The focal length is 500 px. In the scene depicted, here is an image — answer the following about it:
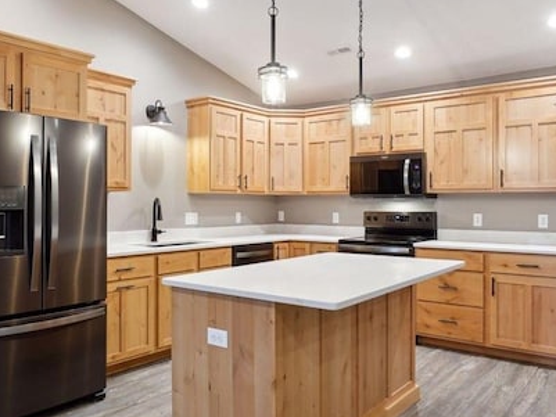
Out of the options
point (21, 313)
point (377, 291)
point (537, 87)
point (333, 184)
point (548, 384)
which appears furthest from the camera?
point (333, 184)

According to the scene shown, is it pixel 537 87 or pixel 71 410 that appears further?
pixel 537 87

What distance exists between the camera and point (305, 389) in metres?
2.30

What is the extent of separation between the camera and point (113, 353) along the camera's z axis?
3.62 m

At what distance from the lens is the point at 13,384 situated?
275cm

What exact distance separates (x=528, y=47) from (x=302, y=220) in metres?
2.93

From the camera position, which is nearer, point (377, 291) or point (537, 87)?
point (377, 291)

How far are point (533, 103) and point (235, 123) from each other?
2741mm

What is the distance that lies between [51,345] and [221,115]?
2.93 meters

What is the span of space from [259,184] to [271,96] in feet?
11.2

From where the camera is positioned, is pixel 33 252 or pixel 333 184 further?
pixel 333 184

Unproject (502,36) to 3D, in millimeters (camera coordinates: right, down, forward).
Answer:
(1852, -1426, 4369)

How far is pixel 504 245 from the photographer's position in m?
4.47

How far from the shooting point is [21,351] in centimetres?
279

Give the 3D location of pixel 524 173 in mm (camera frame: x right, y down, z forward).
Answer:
(2106, -296, 4519)

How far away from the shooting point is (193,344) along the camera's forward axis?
2.35 m

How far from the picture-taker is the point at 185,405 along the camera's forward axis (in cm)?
240

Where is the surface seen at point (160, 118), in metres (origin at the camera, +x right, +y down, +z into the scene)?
(-1.09, -0.83, 4.56)

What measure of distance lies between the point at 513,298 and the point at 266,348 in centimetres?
293

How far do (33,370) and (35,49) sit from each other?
207 cm

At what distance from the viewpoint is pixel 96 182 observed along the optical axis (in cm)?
319

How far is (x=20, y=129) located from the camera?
9.15 feet

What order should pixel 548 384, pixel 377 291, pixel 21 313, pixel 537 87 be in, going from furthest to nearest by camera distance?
pixel 537 87 → pixel 548 384 → pixel 21 313 → pixel 377 291
